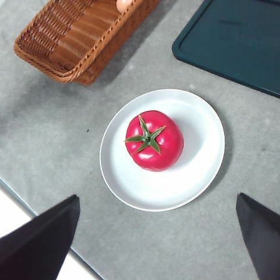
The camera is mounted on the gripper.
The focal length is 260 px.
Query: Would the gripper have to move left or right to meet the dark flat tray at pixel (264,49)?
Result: Right.
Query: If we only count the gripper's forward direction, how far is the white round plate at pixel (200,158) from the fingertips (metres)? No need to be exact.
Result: 0.22 m.
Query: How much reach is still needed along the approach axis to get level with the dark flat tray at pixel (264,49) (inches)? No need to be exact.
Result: 12 in.
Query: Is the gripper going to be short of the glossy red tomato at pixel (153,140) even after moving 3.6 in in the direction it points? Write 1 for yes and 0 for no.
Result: 1
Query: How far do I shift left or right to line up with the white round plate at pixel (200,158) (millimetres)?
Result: Right 58 mm.
